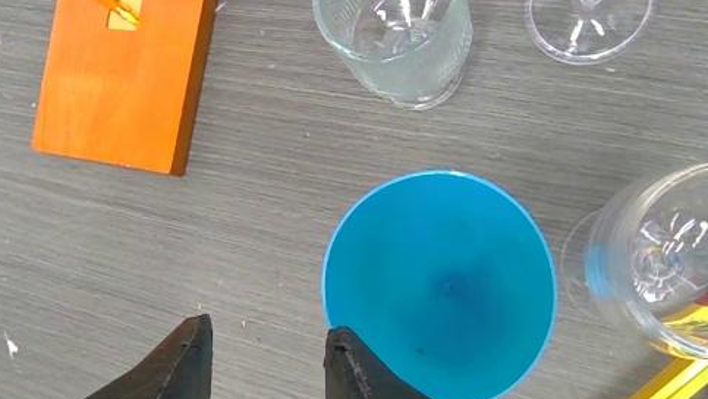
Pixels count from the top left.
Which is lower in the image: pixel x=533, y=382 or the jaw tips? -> Pixel x=533, y=382.
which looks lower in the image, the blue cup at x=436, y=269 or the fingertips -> The fingertips.
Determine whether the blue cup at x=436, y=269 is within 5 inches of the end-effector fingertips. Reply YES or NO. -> NO.
